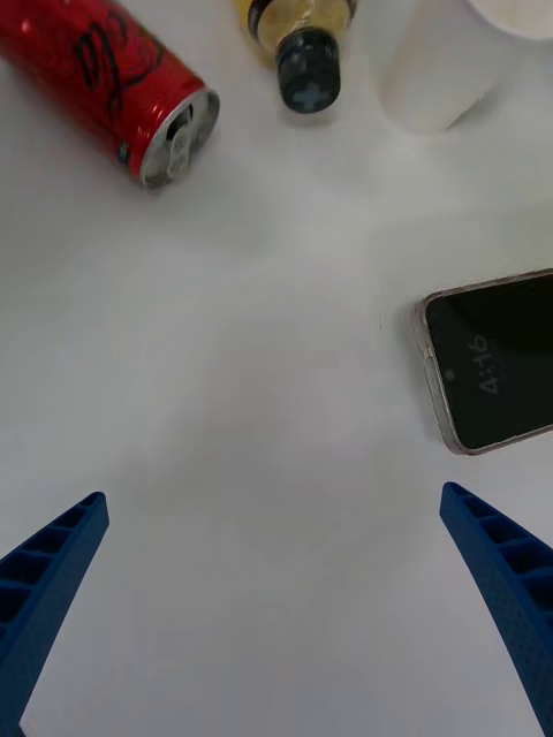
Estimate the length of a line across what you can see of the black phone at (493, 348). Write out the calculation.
True size ≈ 7.8 cm
Edges: (480, 285), (513, 441)
Size in pixels = sqrt((513 - 480)^2 + (441 - 285)^2) = 159 px
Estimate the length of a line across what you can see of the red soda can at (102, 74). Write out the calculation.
True size ≈ 4.6 cm
Edges: (69, 111), (144, 30)
Size in pixels = sqrt((144 - 69)^2 + (111 - 30)^2) = 110 px
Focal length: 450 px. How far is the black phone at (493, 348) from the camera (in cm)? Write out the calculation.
Distance from the camera = focal length * true size / size in pixels = 450 * 7.8 / 159 = 22.1 cm
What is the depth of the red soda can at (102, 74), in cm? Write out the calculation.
Distance from the camera = focal length * true size / size in pixels = 450 * 4.6 / 110 = 18.8 cm
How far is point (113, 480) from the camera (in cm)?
20.4
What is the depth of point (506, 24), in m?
0.194
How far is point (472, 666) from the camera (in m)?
0.237
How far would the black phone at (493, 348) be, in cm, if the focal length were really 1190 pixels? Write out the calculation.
Distance from the camera = focal length * true size / size in pixels = 1190 * 7.8 / 159 = 58.4 cm
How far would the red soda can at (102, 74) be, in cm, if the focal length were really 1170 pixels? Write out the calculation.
Distance from the camera = focal length * true size / size in pixels = 1170 * 4.6 / 110 = 48.9 cm
